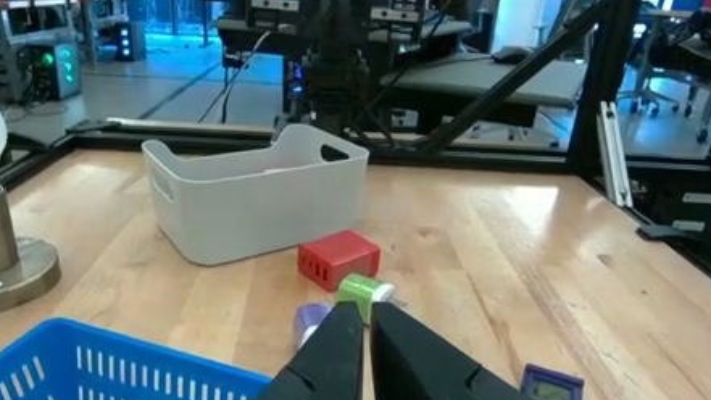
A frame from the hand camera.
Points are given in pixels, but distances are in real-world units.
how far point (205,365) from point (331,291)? 20.7 centimeters
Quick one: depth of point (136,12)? 424.6 centimeters
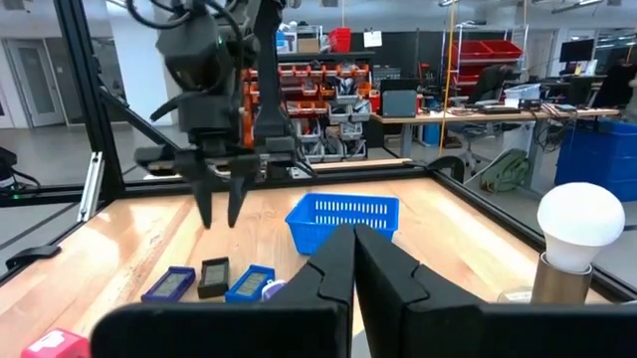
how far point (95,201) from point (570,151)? 314.9 centimeters
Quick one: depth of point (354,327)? 32.2 centimeters
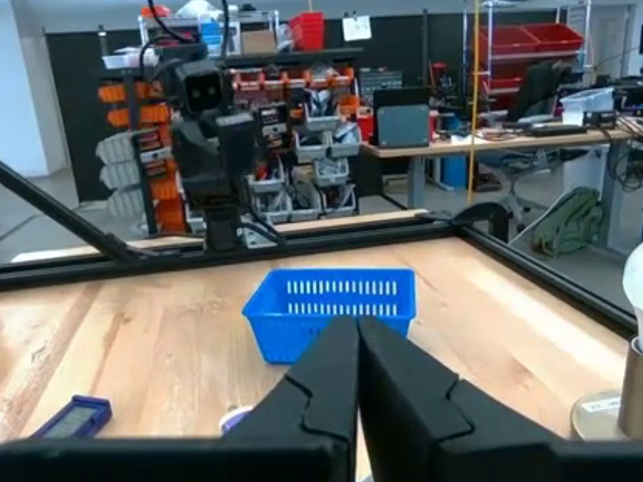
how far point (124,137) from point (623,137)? 241.1 centimeters
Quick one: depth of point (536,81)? 336.4 centimeters
